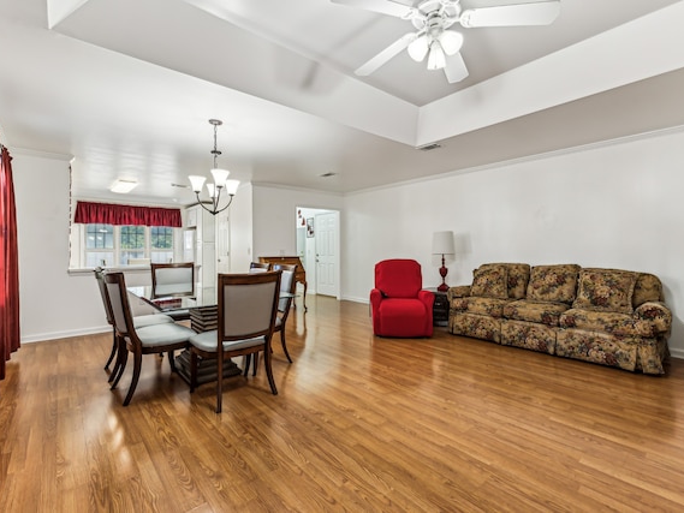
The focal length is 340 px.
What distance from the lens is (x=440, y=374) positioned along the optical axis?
303 centimetres

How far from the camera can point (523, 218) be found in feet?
15.1

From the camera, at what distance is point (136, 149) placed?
427 centimetres

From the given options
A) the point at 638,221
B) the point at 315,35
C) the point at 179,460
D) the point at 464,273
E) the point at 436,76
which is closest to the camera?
the point at 179,460

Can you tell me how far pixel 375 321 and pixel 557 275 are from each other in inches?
89.9

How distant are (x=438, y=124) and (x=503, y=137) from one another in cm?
74

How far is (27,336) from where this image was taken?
418cm

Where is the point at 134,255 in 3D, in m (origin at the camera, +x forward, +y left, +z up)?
(8.98, 5.40, 0.03)

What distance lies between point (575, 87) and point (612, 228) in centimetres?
208

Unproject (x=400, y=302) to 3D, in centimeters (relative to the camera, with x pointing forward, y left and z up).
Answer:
(439, -78, -60)

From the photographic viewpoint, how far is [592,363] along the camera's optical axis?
3.24 m

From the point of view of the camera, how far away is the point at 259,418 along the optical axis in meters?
2.27

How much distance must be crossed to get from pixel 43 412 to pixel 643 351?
189 inches

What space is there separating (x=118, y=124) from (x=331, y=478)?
3649 mm

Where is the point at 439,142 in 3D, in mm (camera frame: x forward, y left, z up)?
(3744, -1099, 1283)

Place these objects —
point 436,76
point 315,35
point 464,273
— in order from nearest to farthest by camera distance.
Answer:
point 315,35, point 436,76, point 464,273

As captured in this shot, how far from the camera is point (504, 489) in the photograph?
158 centimetres

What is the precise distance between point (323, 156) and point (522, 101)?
2.42 meters

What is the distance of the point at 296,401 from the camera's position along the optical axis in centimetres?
252

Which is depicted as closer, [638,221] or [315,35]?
[315,35]

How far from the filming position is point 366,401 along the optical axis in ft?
8.20

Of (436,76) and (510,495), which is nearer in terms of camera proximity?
(510,495)

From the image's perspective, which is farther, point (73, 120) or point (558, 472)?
point (73, 120)
